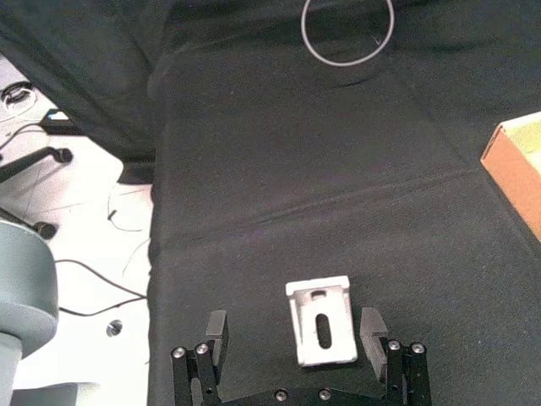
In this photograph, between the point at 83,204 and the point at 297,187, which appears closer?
the point at 297,187

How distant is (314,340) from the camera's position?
0.204 m

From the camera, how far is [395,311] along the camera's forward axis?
0.213 m

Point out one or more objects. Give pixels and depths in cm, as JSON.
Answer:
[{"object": "box", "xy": [516, 173], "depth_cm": 22.6}, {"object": "angle iron", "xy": [321, 320], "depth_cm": 21.2}]

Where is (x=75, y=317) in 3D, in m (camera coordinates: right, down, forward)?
(-0.610, 0.358, 1.036)

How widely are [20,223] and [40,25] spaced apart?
777mm

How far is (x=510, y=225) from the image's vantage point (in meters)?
0.230

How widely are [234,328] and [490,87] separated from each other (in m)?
0.305

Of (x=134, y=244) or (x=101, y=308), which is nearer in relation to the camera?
(x=101, y=308)

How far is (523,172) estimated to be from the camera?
0.219m

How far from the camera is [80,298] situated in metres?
1.075

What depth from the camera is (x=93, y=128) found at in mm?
1082

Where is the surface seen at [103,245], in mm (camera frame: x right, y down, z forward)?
(-578, 146, 1151)

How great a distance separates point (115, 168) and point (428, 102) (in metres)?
1.277

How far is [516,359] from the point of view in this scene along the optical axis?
0.189 meters

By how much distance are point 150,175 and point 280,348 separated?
116.3 centimetres

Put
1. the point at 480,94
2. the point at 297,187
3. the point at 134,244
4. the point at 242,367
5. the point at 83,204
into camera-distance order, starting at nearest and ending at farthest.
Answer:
the point at 242,367
the point at 297,187
the point at 480,94
the point at 134,244
the point at 83,204

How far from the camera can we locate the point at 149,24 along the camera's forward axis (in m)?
0.802
